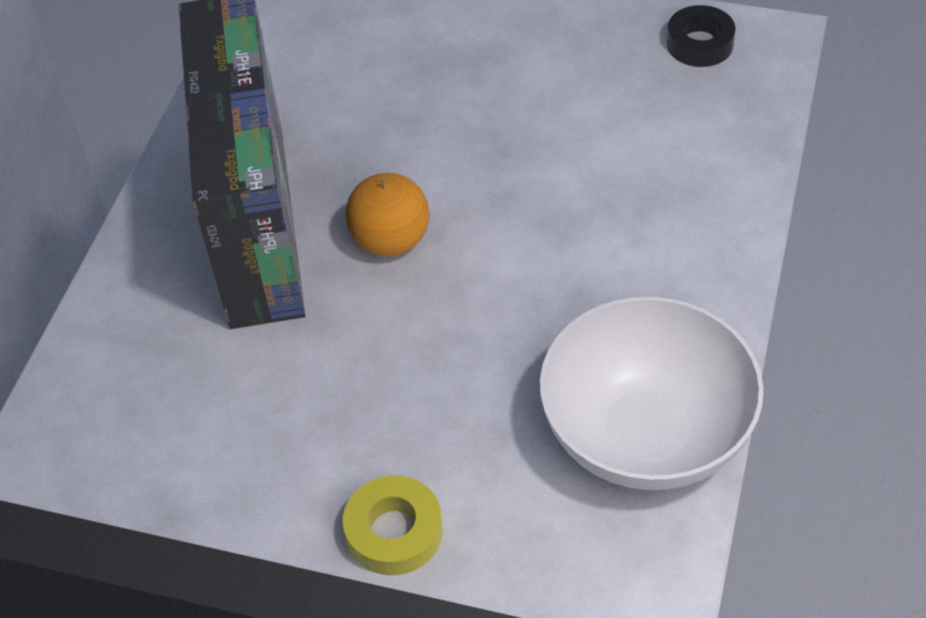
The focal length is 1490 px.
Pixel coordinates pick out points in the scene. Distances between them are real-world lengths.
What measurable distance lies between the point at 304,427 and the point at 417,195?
0.647 ft

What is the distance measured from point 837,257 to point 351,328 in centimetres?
108.5

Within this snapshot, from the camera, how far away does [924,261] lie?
2.00 m

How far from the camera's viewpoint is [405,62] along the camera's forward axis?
1283 mm

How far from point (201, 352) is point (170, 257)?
100mm

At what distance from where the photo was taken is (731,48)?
1262 millimetres

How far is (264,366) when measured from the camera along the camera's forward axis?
42.96 inches

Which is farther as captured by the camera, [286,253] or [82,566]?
[286,253]

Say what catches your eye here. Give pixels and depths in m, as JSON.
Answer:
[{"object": "box", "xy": [239, 163], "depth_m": 1.019}]

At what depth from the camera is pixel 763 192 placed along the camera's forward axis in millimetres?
1170

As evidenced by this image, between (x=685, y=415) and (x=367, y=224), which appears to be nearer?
(x=685, y=415)

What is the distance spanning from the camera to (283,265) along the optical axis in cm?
106.6

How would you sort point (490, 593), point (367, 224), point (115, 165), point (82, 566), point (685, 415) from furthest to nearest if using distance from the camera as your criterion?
point (115, 165)
point (367, 224)
point (685, 415)
point (490, 593)
point (82, 566)

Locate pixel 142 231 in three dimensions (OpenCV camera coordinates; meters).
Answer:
(-0.254, -0.062, 1.179)

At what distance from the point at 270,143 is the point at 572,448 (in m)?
0.30

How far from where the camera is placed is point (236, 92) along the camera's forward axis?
1062mm

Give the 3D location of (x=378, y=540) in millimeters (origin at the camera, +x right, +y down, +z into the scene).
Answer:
(-55, 152, 976)

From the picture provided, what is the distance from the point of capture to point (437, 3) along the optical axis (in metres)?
1.33
